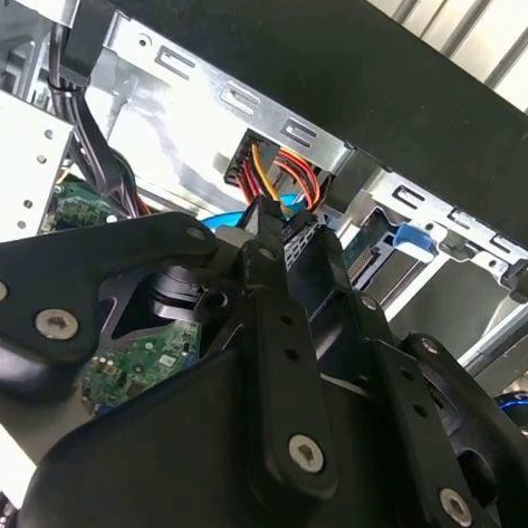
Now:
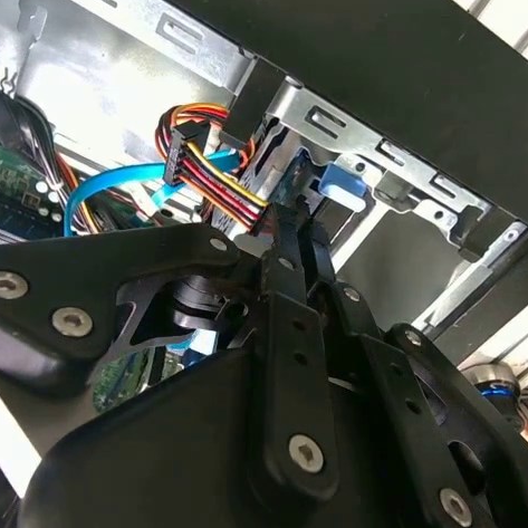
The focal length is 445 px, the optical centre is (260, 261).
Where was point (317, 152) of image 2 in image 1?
[394, 215]
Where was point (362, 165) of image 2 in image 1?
[431, 225]
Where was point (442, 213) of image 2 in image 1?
[495, 262]
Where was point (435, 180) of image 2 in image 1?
[495, 239]
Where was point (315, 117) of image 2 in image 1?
[400, 193]
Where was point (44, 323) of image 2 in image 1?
on the gripper
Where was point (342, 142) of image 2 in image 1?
[419, 211]
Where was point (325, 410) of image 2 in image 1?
on the gripper
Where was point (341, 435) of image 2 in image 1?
on the gripper
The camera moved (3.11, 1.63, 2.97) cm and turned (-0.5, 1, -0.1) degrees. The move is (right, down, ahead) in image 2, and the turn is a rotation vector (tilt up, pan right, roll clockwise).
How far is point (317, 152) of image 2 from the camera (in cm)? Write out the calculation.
Same point in image 1: (394, 215)
Lens distortion: small
With the camera's turn undone = (394, 215) rotated by (0.5, -1, 0.1) degrees = (386, 212)
Shift in x = 386 - 317 = 69 px
Pixels from centre = 386 - 260 = 126 px
Depth = (focal length × move right - pixels from centre × move ahead) / shift = (445 × 3.11 - 126 × 2.97) / 69 = (1383.95 - 374.22) / 69 = 1009.73 / 69 = 14.6 cm
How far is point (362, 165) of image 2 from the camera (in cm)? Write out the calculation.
Same point in image 1: (431, 225)
Lens distortion: small
With the camera's turn undone = (431, 225) rotated by (0.5, -1, 0.1) degrees = (422, 222)
Shift in x = 422 - 362 = 60 px
Pixels from centre = 422 - 260 = 162 px
Depth = (focal length × move right - pixels from centre × move ahead) / shift = (445 × 3.11 - 162 × 2.97) / 60 = (1383.95 - 481.14) / 60 = 902.81 / 60 = 15.0 cm
